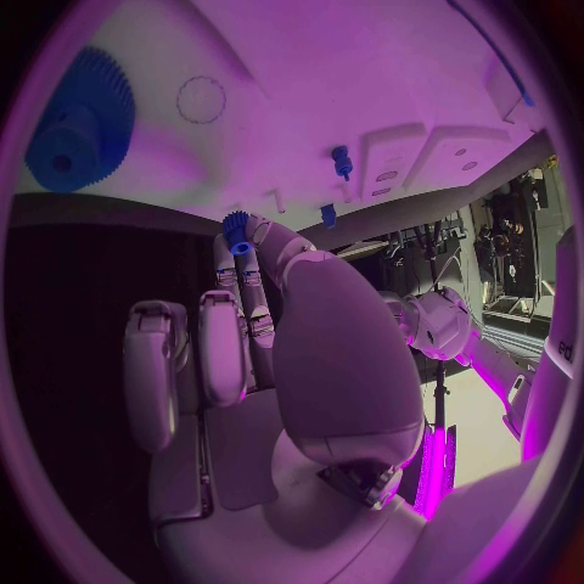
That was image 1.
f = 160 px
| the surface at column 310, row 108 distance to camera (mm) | 68 |
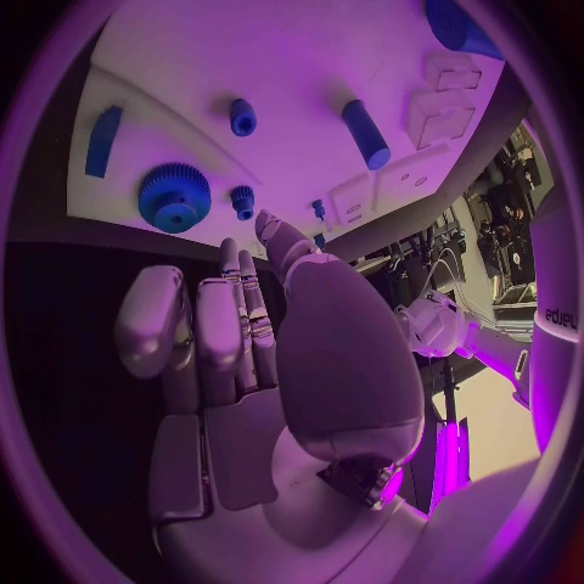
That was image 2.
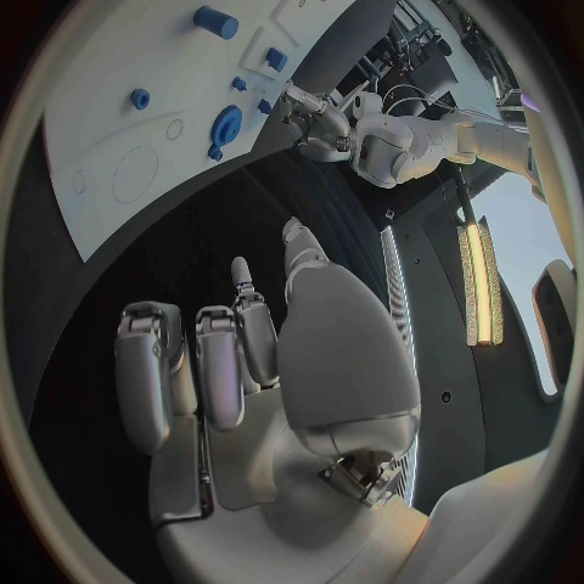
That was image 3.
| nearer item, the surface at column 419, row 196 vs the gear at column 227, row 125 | gear at column 227, row 125 |
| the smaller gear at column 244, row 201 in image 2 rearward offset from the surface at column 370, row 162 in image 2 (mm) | 58 |
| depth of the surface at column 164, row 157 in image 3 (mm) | 145 |
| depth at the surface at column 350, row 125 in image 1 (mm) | 83 |
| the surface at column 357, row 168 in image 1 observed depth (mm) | 132 |
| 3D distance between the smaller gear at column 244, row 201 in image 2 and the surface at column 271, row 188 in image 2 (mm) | 32 |
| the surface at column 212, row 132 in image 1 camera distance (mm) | 68 |
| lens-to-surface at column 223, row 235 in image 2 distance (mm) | 194 |
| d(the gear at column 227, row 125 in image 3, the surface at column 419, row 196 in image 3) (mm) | 3315 |
